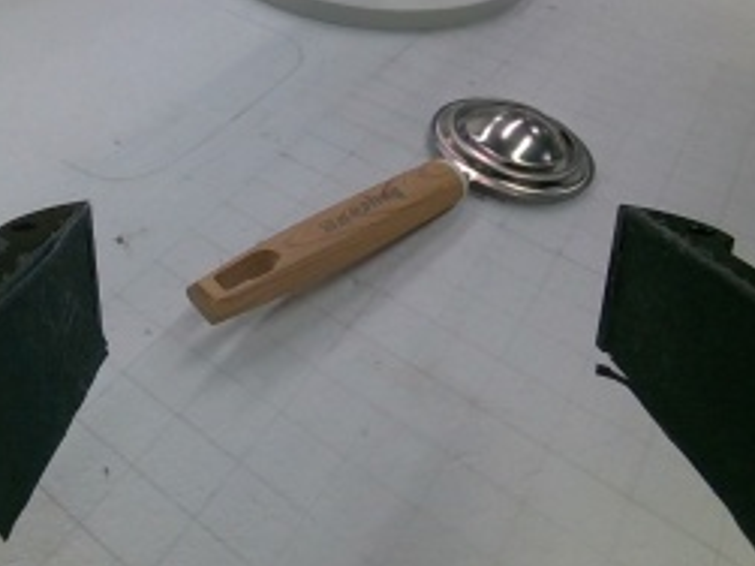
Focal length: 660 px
The real-world width of the handle is close to 2 cm.
The z-distance from the camera to the scoop at (509, 152) is 28 cm.
In the real scene, the scoop at (509, 152) and the handle at (368, 221) are separated by 9 cm, point to point.
